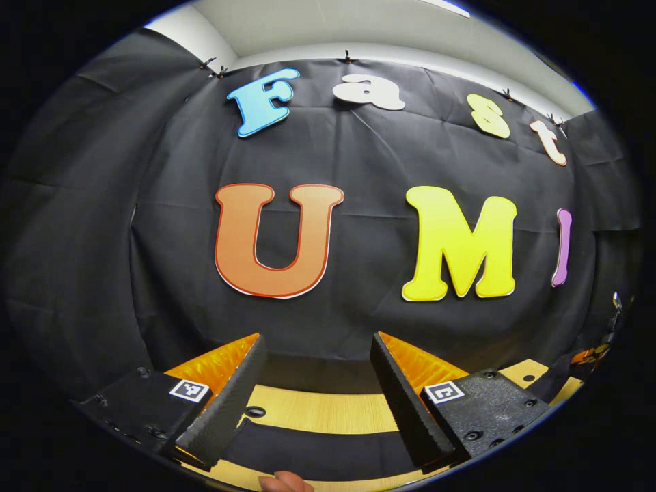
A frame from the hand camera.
(1) Can you tell if the spot at pixel <443, 113> is closer to the camera than the spot at pixel <344, 351>?
Solution: no
(2) Which is nearer to the camera, would you say: the spot at pixel <464, 288> or the spot at pixel <207, 386>?
Solution: the spot at pixel <207, 386>
(3) I'd like the distance from the camera to the spot at pixel <289, 288>. I need it in centimetres.
Solution: 46.2 cm
(4) Please compute the straight-line distance between the spot at pixel <276, 206> and the spot at pixel <443, 113>. I need it in centimetres.
Solution: 67.8 cm
(5) Check: the spot at pixel <430, 176> nearer than 100 cm to camera?
Solution: yes
(6) In this picture, how far from the camera is the spot at pixel <276, 206>? I need it in centimetres.
Solution: 49.4 cm
